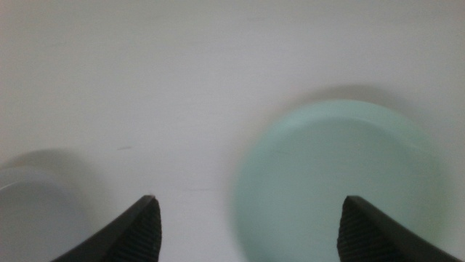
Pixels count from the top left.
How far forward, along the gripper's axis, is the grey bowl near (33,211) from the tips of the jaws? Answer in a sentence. The fingertips would come level with the grey bowl near (33,211) after a forward move of 0.193 meters.
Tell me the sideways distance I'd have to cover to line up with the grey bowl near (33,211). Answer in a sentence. Relative to the jaws, the side-to-side position of the grey bowl near (33,211) is 0.215 meters to the left.
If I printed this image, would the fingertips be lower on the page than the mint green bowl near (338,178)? Yes.
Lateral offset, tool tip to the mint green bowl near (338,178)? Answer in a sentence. The horizontal offset in the image from the tool tip to the mint green bowl near (338,178) is 0.091 meters to the right.
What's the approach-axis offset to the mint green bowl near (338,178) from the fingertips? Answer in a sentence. Only counting the approach direction, the mint green bowl near (338,178) is forward of the fingertip plane by 0.169 meters.
